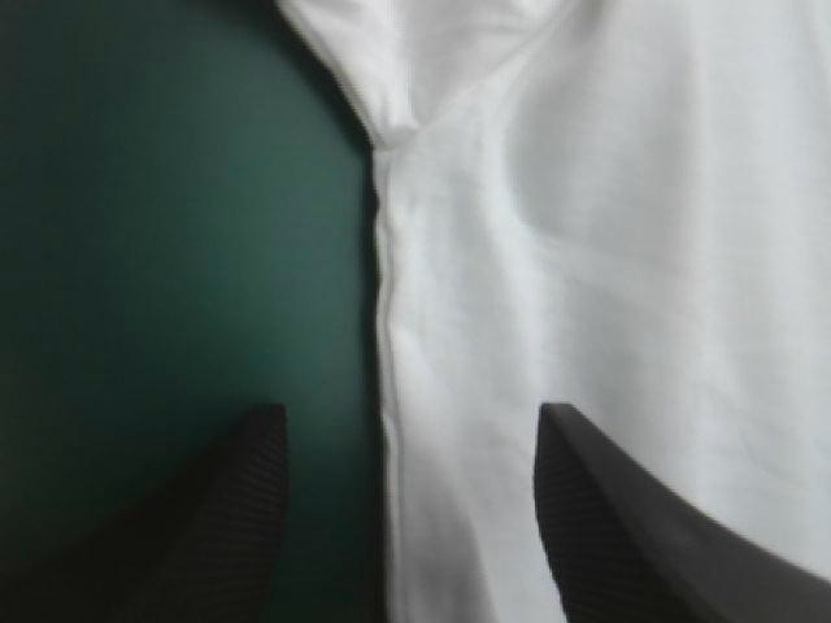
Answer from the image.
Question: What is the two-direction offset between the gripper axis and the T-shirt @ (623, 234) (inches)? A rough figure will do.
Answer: To center the T-shirt @ (623, 234) on the tool axis, the gripper moves 2 inches right and 1 inch up.

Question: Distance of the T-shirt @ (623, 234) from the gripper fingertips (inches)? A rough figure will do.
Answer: Estimated at 3 inches.

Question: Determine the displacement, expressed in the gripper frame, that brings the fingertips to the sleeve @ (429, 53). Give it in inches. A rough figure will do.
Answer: That's 0 inches right, 3 inches up and 2 inches forward.

